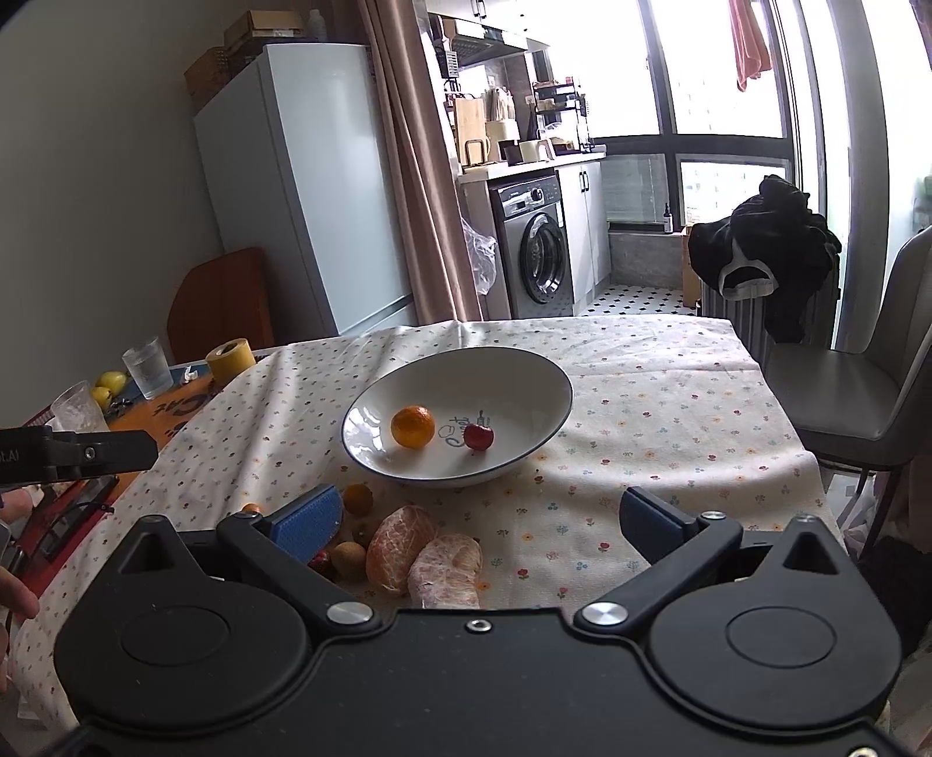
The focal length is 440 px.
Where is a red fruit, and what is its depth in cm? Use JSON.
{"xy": [477, 437], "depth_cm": 36.0}
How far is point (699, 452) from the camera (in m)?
0.318
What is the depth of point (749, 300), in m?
1.051
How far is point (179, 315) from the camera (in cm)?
117.5
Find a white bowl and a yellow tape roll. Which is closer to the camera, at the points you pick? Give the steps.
White bowl: pixel (522, 392), depth ≈ 41.9 cm
Yellow tape roll: pixel (231, 358), depth ≈ 61.4 cm
Depths: 41.9 < 61.4
Closer: white bowl
